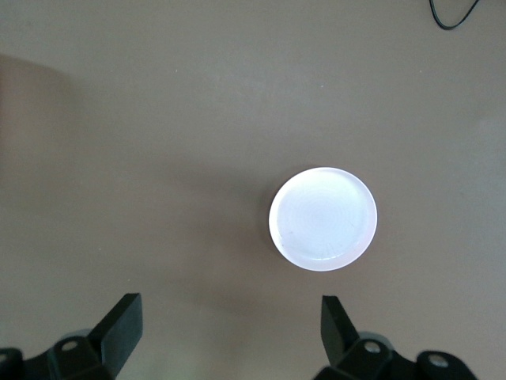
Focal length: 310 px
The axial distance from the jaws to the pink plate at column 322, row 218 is 37.4 centimeters.
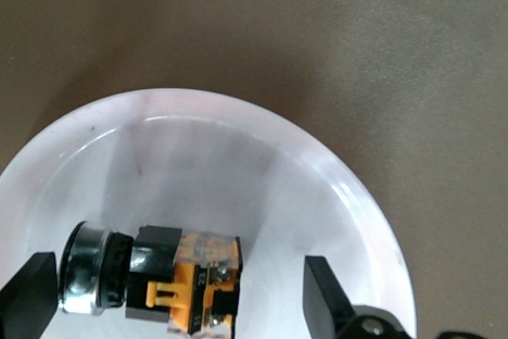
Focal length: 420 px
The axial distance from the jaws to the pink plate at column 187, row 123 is 1.9 centimeters.
